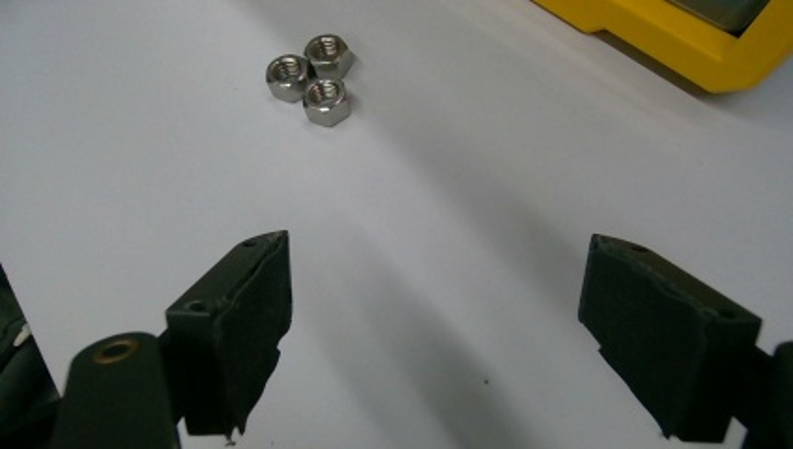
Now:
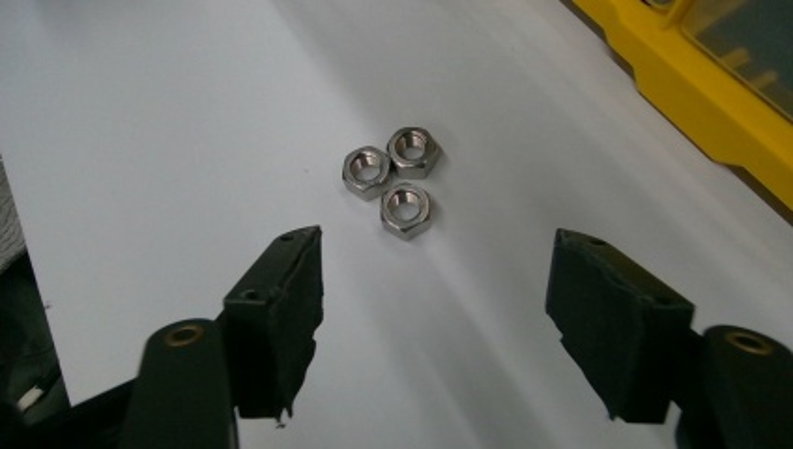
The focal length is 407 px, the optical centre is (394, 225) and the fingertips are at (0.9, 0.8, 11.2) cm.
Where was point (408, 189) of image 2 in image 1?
[326, 81]
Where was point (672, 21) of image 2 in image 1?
out of view
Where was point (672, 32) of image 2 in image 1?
out of view
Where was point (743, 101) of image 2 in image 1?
out of view
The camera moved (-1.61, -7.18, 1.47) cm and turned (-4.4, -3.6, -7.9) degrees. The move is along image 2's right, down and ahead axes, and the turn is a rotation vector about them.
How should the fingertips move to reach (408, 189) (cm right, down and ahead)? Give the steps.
Match in image 1: (326, 81)
Lens distortion: small
Corrected for the turn = (326, 81) rotated by (4.4, 3.6, 7.9) degrees = (373, 40)
Disparity in y = 40 − 189 = -149 px
Pixels from centre = 40 − 225 = -185 px
Depth = (focal length × move down − pixels from centre × move ahead) / disparity = (407 × (-7.18) − (-185) × 1.47) / (-149) = (-2922.26 − (-271.95)) / (-149) = -2650.31 / (-149) = 17.8 cm
Right of the camera = (x − centre x) × depth / focal length = (408 − 394) × 17.8 / 407 = 0.6 cm
Down from the camera = (y − centre y) × depth / focal length = (189 − 225) × 17.8 / 407 = -1.6 cm
Offset = (right, down, depth) − fingertips = (0.6, -1.6, 17.8) − (0.9, 0.8, 11.2) = (-0.3, -2.4, 6.6) cm
Is that point where the fingertips would close? no
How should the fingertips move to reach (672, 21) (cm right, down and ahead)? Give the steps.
Match in image 1: out of view, so can't triangulate
Depth ≈ 18.1 cm
Right of the camera ≈ 12.5 cm
Down from the camera ≈ -9.2 cm
Offset = (right, down, depth) − fingertips = (12.5, -9.2, 18.1) − (0.9, 0.8, 11.2) = (11.6, -10.0, 6.9) cm
Is that point where the fingertips would close? no
